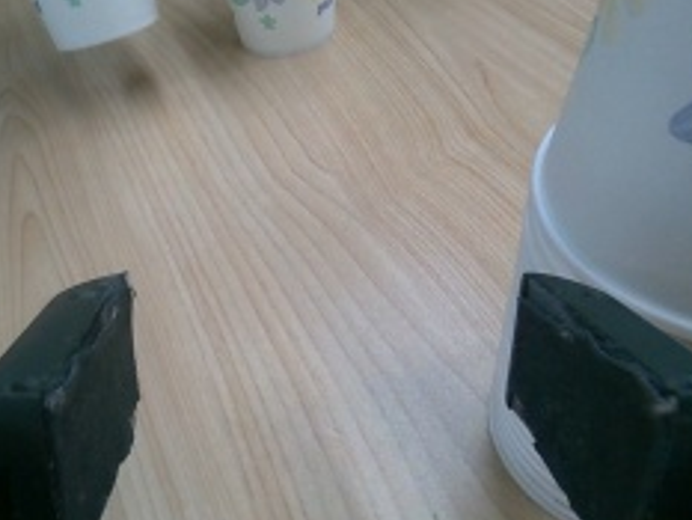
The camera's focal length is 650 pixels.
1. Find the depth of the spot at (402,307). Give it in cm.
23.2 cm.
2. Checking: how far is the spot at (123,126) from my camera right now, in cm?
32.1 cm.
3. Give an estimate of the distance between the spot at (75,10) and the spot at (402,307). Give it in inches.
7.8 in.
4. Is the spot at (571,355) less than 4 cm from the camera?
No.
